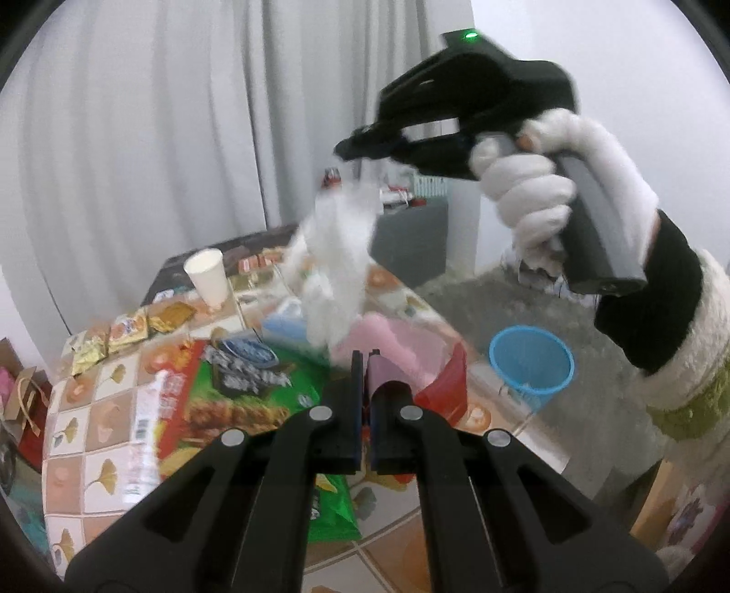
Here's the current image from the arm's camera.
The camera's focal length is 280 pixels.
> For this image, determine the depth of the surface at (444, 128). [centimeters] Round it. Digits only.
126
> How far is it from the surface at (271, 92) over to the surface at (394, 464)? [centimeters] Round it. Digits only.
118
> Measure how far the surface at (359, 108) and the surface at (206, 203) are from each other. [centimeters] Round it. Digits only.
84
